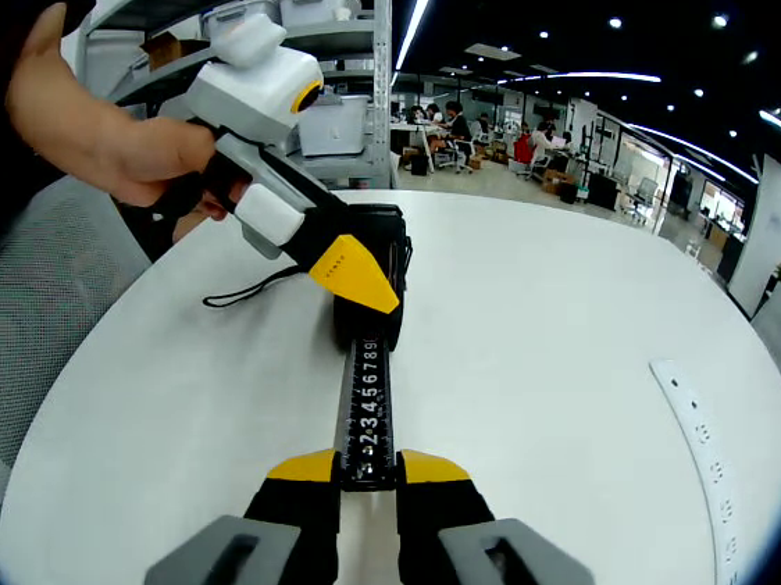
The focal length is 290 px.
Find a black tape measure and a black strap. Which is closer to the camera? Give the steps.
Black tape measure: pixel (368, 448), depth ≈ 11.6 cm
Black strap: pixel (288, 271), depth ≈ 27.8 cm
Depths: 11.6 < 27.8
Closer: black tape measure
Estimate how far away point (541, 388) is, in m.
0.174
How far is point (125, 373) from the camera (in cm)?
17.4
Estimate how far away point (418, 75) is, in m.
4.528
